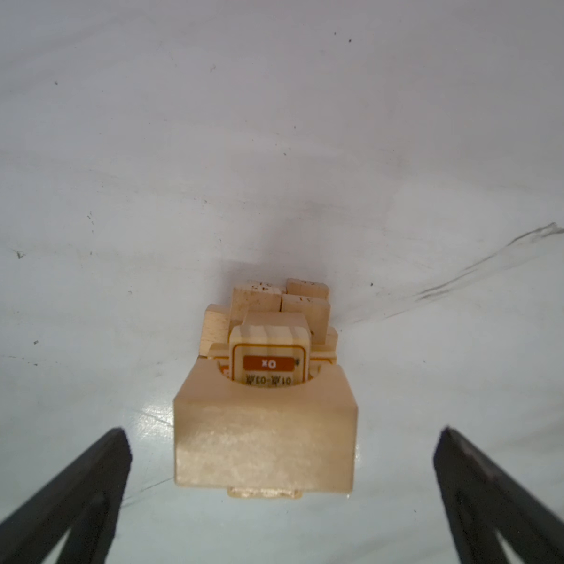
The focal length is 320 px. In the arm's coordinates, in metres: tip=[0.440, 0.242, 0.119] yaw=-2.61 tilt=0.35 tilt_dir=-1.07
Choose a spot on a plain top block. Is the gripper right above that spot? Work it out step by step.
Plain top block: pixel (266, 439)
Going straight down, the gripper lands at: (277, 431)
Offset right in the picture ~ -0.004 m
Offset up in the picture ~ -0.002 m
Picture right, in the arm's axes = (cos(yaw), sin(yaw)) = (cos(-2.61), sin(-2.61)) = (-0.862, -0.507)
Picture up, in the arm's axes = (-sin(yaw), cos(yaw)) = (0.507, -0.862)
Move = offset right * picture right + offset up * picture up = -0.004 * (-0.862, -0.507) + (-0.002) * (0.507, -0.862) = (0.002, 0.004) m
New position = tip + move = (0.440, 0.242) + (0.002, 0.004) = (0.442, 0.246) m
Length of the move = sqrt(0.002**2 + 0.004**2) = 0.004 m
Lined up (within 0.02 m)? 0.004 < 0.02, so yes
